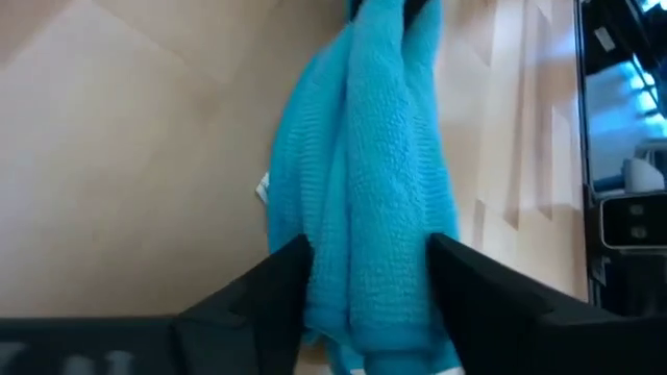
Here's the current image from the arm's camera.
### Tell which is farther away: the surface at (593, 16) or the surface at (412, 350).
My answer is the surface at (593, 16).

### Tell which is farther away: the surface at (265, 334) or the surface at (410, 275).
My answer is the surface at (410, 275).

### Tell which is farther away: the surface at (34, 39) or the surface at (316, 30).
My answer is the surface at (316, 30).

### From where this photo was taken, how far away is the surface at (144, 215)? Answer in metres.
0.084 m from the camera.

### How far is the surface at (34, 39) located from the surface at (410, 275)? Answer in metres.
Straight line: 0.107 m.

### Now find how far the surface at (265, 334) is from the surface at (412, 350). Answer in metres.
About 0.042 m, straight-line.

